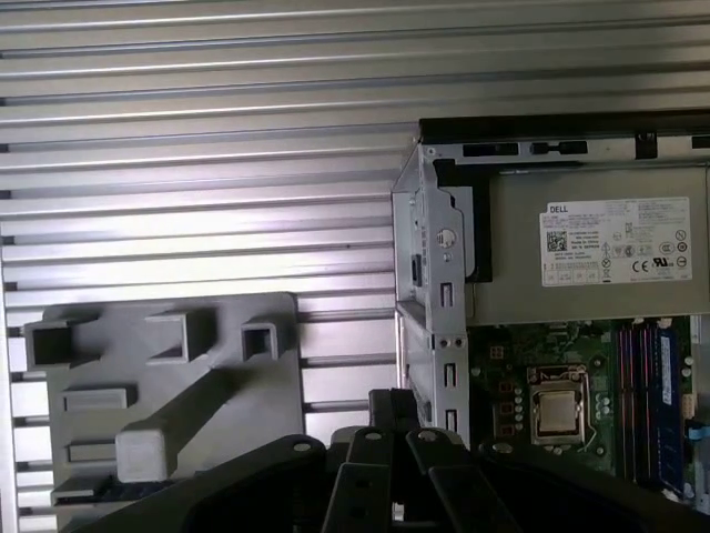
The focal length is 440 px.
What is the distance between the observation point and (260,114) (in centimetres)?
37.3

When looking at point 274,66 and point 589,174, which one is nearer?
point 589,174

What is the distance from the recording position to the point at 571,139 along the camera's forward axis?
21.0 centimetres

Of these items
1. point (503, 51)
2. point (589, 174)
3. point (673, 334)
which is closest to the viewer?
point (589, 174)

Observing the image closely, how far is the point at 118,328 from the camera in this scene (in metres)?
0.373

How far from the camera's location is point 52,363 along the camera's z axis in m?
0.343

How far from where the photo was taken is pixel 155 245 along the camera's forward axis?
0.377 m

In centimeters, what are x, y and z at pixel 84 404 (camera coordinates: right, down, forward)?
(-22.9, 11.3, 36.7)

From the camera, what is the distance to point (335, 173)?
1.226 feet

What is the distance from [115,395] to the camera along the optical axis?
366 mm

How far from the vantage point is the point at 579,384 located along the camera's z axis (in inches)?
14.29

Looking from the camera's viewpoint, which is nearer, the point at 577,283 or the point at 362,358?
the point at 577,283

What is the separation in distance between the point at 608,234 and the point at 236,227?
278 mm

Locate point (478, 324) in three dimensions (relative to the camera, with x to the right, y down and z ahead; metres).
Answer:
(0.062, 0.027, 0.222)

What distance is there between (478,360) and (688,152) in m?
0.211

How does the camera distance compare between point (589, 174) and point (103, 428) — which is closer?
point (589, 174)

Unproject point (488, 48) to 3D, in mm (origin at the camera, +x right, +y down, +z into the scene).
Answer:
(113, -189, 369)

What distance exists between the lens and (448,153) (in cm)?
21.0

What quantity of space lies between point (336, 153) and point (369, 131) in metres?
0.034

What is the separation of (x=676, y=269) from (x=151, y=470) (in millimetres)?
296

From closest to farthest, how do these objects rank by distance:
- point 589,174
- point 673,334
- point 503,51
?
point 589,174 → point 673,334 → point 503,51

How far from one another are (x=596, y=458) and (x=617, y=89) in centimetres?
31.3

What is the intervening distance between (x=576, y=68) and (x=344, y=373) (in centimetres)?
32.7
